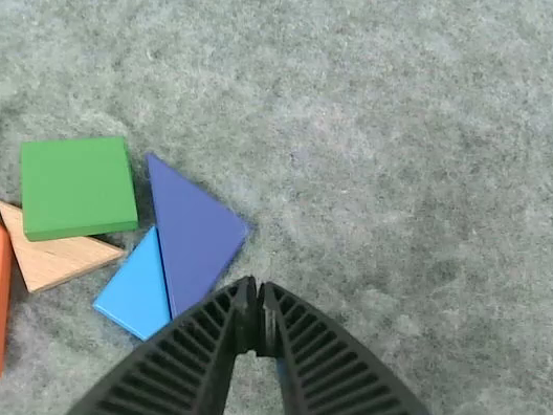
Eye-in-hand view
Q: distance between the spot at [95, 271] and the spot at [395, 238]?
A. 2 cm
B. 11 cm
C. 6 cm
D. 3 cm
B. 11 cm
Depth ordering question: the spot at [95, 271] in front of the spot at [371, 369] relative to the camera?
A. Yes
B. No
B. No
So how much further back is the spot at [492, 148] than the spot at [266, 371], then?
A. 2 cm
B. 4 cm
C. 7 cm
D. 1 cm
B. 4 cm
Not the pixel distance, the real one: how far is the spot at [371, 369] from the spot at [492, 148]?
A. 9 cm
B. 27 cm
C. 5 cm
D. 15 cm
D. 15 cm
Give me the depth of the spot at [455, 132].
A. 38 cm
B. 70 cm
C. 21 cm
C. 21 cm
